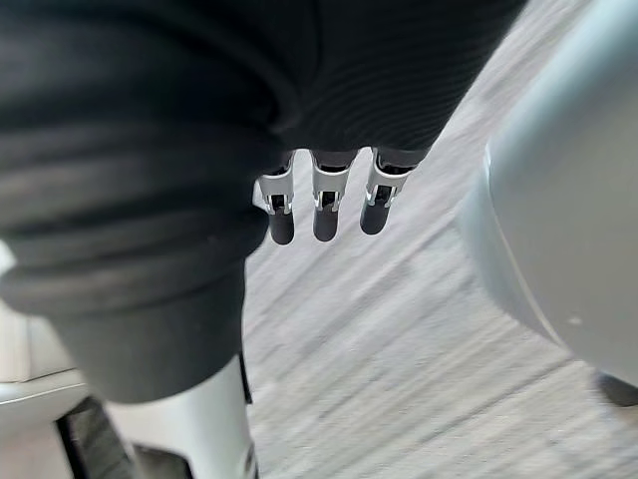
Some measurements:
Taking depth into account, what's the distance between the surface at (614, 43) and the surface at (347, 438)? about 28.4 inches
Camera distance of the surface at (589, 234)? about 7.3 inches
Of the surface at (194, 129) and the surface at (24, 369), which sits deeper in the scene? the surface at (24, 369)
